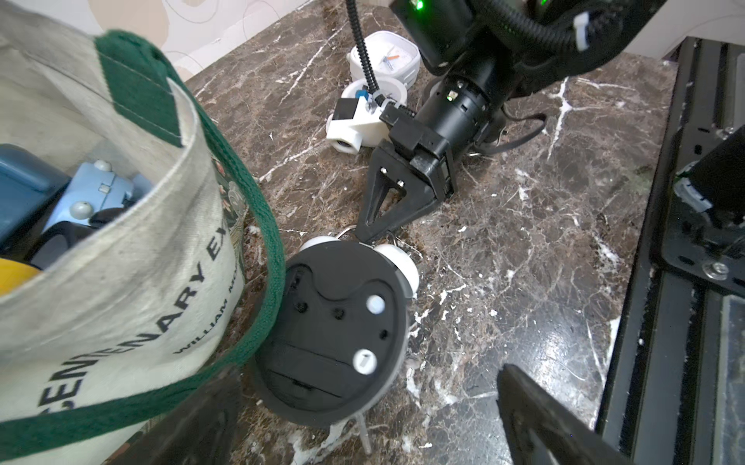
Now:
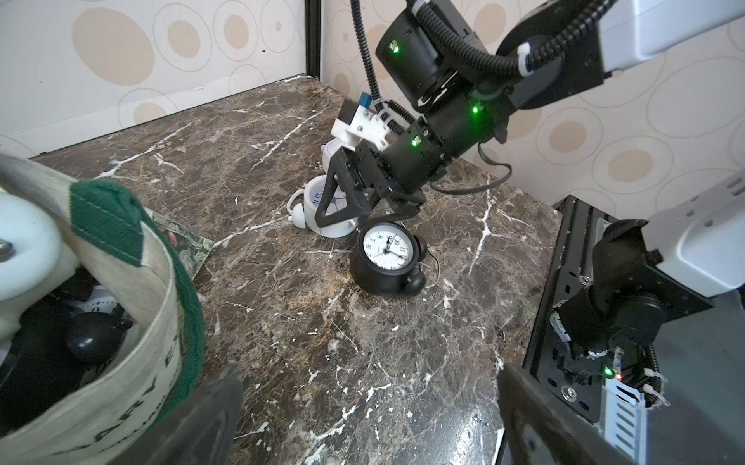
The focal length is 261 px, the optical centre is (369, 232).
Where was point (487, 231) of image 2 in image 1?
[566, 107]
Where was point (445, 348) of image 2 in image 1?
[528, 242]
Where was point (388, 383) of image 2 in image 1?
[463, 285]
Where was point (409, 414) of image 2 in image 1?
[492, 313]
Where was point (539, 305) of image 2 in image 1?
[654, 178]
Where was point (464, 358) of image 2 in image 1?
[555, 249]
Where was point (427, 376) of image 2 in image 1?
[509, 272]
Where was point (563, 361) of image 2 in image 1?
[702, 233]
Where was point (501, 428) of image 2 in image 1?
[615, 319]
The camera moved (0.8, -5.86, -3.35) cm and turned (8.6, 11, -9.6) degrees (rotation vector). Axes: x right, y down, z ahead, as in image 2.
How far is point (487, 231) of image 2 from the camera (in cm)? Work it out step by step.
In image 1: (566, 107)
Lens distortion: small, but non-square pixels can throw off triangulation
Depth ≈ 44.4 cm
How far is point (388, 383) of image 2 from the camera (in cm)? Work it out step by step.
In image 1: (463, 285)
Lens distortion: small, but non-square pixels can throw off triangulation
Depth ≈ 27.8 cm
